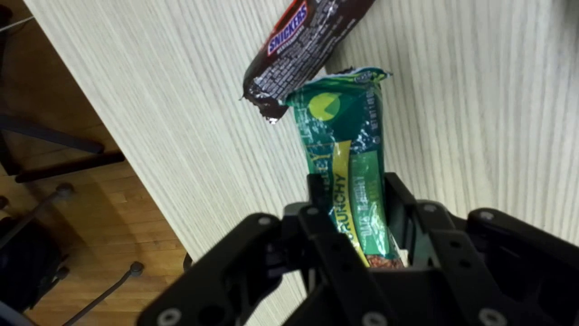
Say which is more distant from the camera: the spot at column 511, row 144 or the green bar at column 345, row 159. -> spot at column 511, row 144
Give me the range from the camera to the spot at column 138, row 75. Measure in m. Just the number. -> 0.228
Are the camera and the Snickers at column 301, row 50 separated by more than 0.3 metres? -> no
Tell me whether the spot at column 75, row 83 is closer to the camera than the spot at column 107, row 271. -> yes
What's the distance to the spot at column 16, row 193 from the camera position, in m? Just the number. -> 1.566
